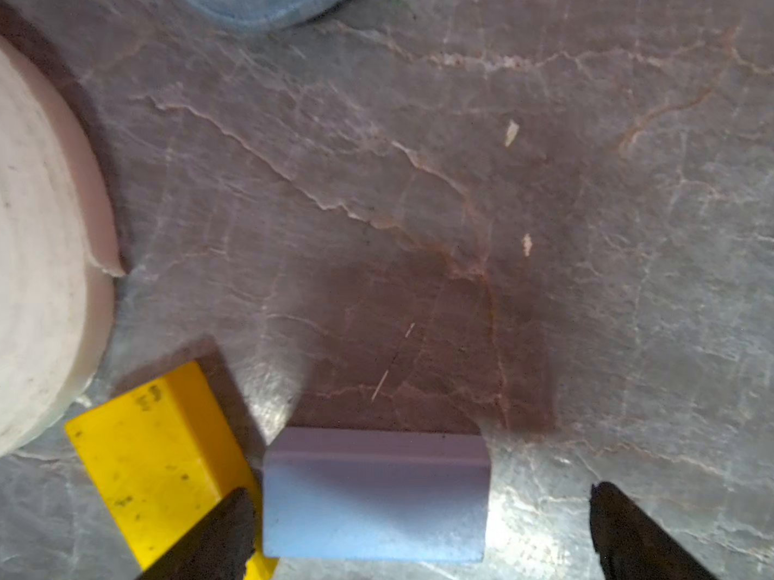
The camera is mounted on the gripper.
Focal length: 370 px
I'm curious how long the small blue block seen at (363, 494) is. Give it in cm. 6 centimeters
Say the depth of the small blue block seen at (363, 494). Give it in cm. 10 centimeters
